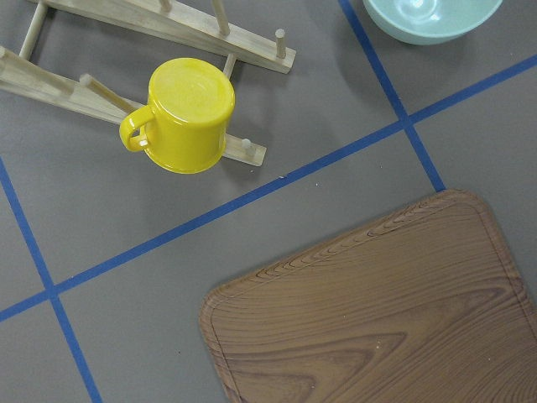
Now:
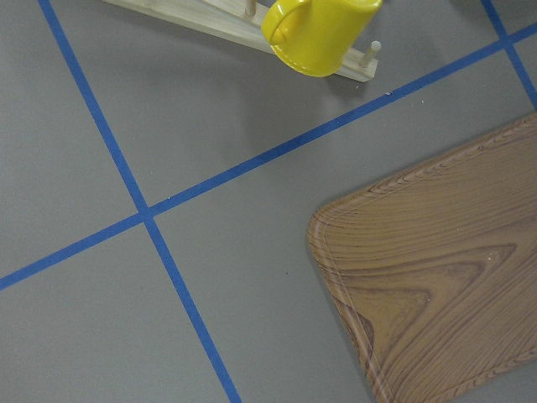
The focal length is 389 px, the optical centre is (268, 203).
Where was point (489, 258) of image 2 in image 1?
[377, 346]
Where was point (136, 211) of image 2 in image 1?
[43, 289]
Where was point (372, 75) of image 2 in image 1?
[260, 162]
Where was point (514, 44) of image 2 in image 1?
[415, 124]
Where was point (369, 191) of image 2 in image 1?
[256, 275]
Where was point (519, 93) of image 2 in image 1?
[419, 175]
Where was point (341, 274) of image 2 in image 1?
[226, 358]
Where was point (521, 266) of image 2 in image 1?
[412, 356]
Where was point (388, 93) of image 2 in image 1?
[282, 176]
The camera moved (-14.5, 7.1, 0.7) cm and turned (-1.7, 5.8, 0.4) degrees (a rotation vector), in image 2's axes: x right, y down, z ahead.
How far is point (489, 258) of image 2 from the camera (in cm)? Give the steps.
In image 1: (377, 346)
Lens distortion: small
With the camera's turn undone = (377, 346) rotated by (1.7, -5.8, -0.4) degrees = (336, 329)
Shift in x = 336 - 489 = -153 px
Pixels from centre = 336 - 268 = 68 px
Depth = (focal length * move right - pixels from centre * move ahead) / shift = (389 * (-14.5) - 68 * 0.7) / (-153) = (-5640.5 - 47.6) / (-153) = -5688.1 / (-153) = 37.2 cm
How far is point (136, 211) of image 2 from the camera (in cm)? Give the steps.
In image 1: (43, 289)
Lens distortion: small
With the camera's turn undone = (43, 289) rotated by (1.7, -5.8, -0.4) degrees = (-11, 284)
Shift in x = -11 - 136 = -147 px
Pixels from centre = -11 - 268 = -279 px
Depth = (focal length * move right - pixels from centre * move ahead) / shift = (389 * (-14.5) - (-279) * 0.7) / (-147) = (-5640.5 - (-195.3)) / (-147) = -5445.2 / (-147) = 37.0 cm
